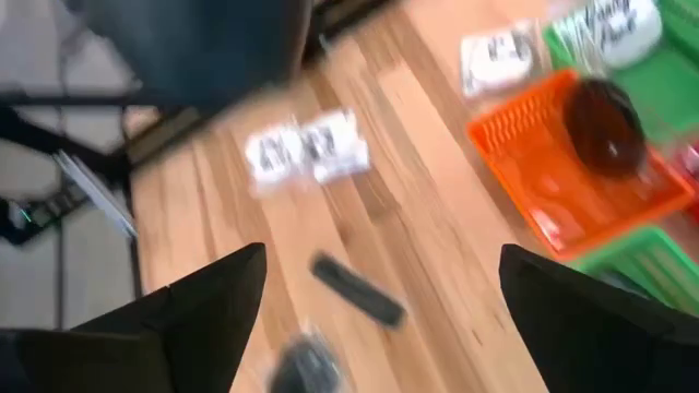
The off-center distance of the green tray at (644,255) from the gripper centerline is 24.4 centimetres to the right.
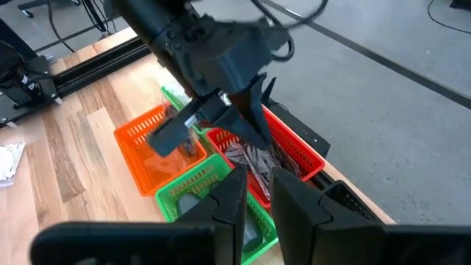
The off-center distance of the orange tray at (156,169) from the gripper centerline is 15.2 centimetres to the left.
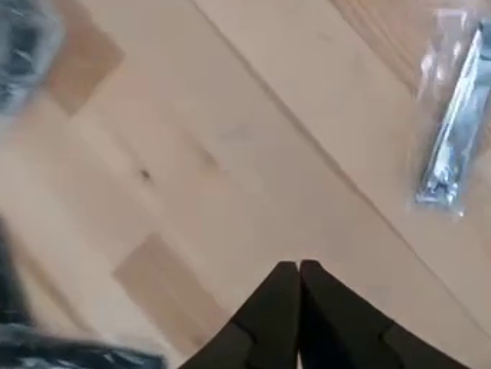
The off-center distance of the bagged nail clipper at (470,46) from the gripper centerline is 7.9 centimetres to the right.
